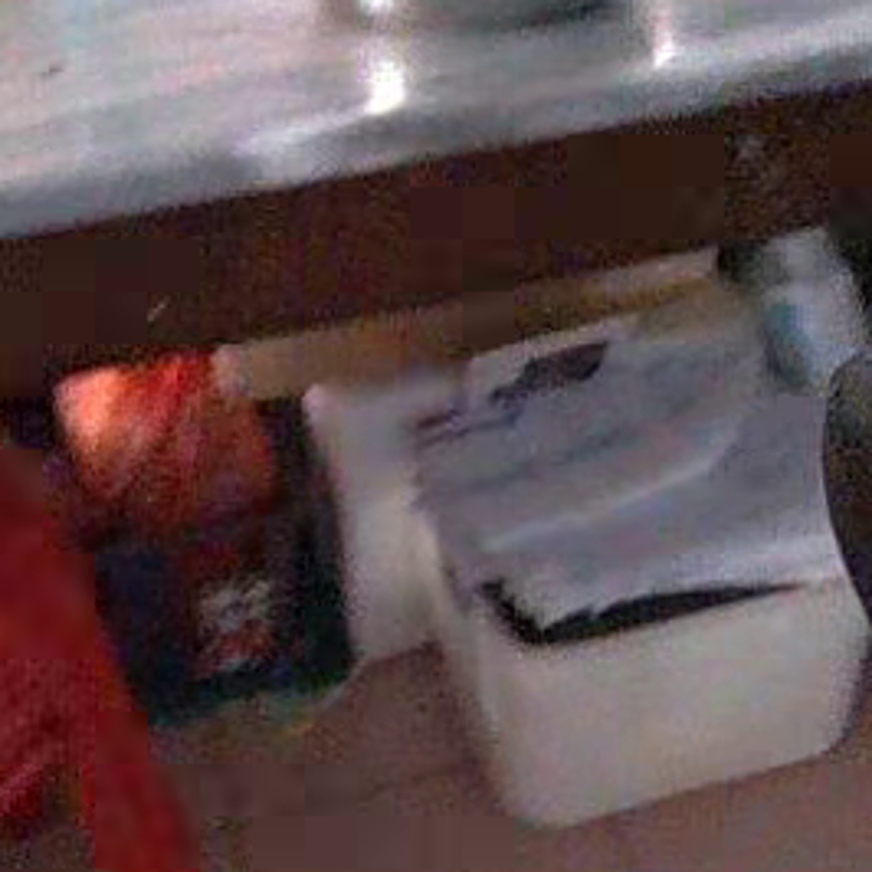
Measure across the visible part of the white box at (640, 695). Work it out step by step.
Real span ≈ 32.8 cm
Edge pixels: (450, 669), (846, 724)
Span in pixels = √((846 − 450)² + (724 − 669)²) = 400 px
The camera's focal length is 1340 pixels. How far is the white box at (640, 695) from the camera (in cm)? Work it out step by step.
Distance from the camera = focal length × real span / span in pixels = 1340 × 32.8 / 400 = 109.9 cm
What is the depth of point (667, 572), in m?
0.913
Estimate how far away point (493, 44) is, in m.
0.502
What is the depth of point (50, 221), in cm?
42.2
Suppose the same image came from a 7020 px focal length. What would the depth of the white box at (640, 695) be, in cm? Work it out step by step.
Distance from the camera = focal length × real span / span in pixels = 7020 × 32.8 / 400 = 575.6 cm
